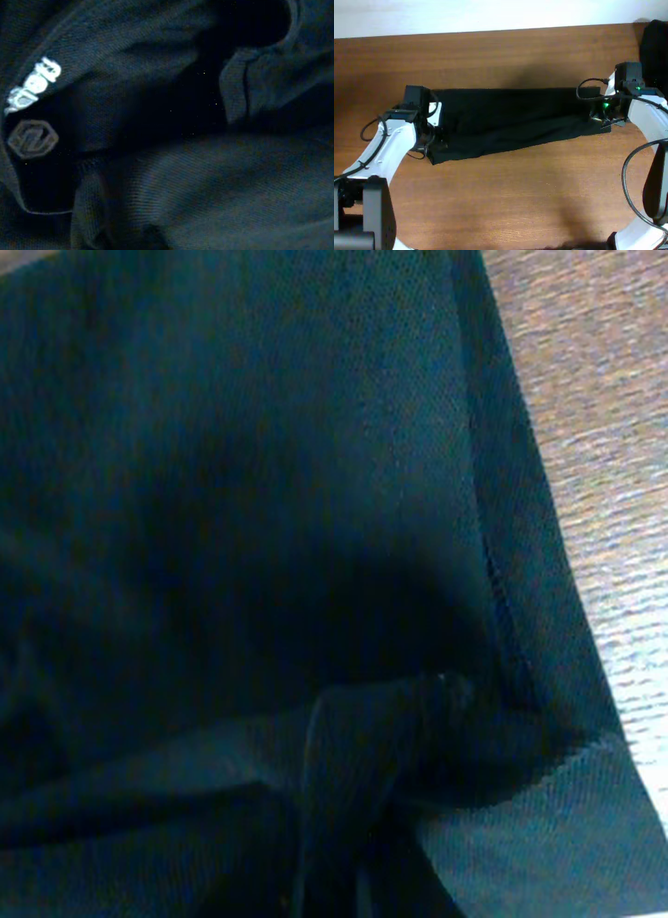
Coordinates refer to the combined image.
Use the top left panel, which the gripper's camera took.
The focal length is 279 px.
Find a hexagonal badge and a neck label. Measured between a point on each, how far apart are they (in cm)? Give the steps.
Hexagonal badge: at (34, 139), depth ≈ 11.0 cm
Neck label: at (32, 85), depth ≈ 9.2 cm
Offset across the image ≈ 1.9 cm
Depth offset = 11.0 - 9.2 = 1.8 cm
Distance = sqrt(offset across the image^2 + depth offset^2) = sqrt(1.9^2 + 1.8^2) = 2.6 cm
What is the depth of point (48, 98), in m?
0.108
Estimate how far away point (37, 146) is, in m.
0.112
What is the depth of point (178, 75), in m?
0.117
